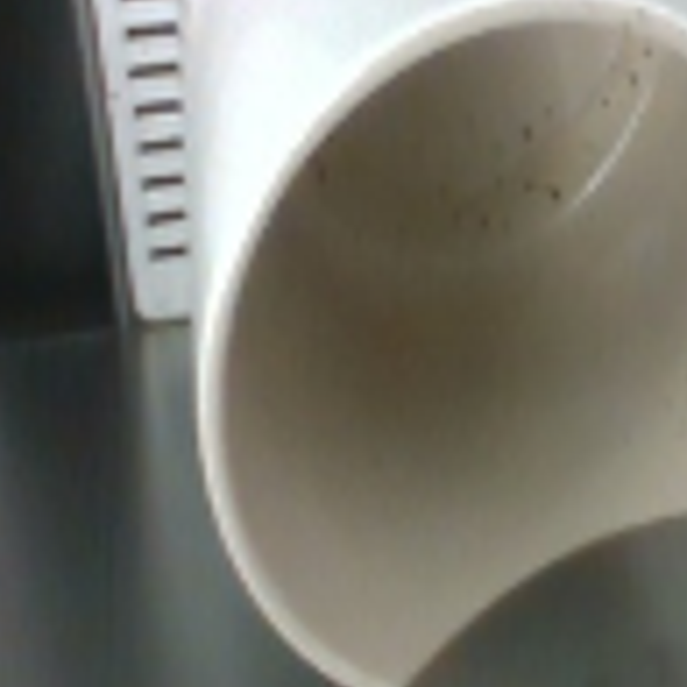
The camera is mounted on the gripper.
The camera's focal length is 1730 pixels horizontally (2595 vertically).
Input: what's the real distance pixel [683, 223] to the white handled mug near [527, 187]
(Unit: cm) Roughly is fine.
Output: 4 cm
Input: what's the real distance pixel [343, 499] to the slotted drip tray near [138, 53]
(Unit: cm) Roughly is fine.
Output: 8 cm
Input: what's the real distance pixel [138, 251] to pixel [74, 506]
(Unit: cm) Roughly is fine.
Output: 4 cm
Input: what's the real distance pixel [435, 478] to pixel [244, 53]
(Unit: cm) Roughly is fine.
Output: 7 cm
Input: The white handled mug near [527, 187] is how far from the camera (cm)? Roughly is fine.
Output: 34 cm
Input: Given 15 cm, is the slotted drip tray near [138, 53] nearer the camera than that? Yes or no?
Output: no
